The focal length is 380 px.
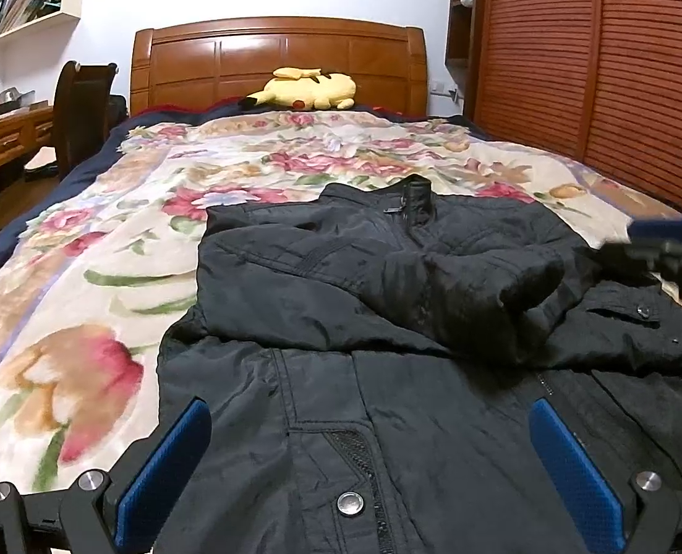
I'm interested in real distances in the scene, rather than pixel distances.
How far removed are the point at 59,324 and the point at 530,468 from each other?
0.372 meters

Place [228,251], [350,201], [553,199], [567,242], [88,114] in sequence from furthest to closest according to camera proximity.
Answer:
[88,114] > [553,199] > [350,201] > [567,242] > [228,251]

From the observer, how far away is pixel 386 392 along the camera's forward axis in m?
0.218

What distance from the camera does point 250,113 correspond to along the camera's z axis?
50.13 inches

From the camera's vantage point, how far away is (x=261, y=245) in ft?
1.135

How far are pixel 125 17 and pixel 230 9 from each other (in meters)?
0.483

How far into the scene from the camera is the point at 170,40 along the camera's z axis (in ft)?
4.195

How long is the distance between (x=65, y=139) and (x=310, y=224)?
2.965 ft

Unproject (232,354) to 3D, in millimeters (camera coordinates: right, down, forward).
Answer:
(-71, 50, 240)

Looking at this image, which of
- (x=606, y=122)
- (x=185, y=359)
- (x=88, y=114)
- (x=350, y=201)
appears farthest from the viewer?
(x=88, y=114)

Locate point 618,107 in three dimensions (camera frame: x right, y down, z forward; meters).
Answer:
(0.729, -0.472, 0.751)

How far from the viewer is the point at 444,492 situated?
0.505 feet

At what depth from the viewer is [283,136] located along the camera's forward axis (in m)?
1.068

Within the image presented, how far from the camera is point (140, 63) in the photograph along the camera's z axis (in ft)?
4.181

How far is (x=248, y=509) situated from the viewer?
0.149 meters

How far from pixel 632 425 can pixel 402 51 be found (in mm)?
1743

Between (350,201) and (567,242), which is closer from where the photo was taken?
(567,242)

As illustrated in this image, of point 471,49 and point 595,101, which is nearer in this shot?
point 595,101

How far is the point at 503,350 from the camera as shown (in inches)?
8.45

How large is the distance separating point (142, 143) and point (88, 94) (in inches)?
10.20

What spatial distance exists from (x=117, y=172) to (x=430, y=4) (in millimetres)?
1559

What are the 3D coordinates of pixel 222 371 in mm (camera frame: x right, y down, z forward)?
(-75, 59, 227)

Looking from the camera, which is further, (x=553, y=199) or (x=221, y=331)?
(x=553, y=199)
